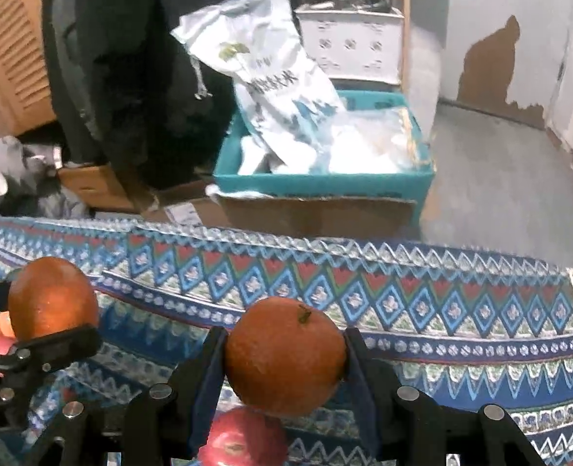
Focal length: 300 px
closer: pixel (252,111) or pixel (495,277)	pixel (495,277)
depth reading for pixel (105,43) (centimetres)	39.4
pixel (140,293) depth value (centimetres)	31.3
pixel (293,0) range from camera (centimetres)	56.2
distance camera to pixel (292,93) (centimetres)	50.6
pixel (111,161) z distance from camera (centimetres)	57.8
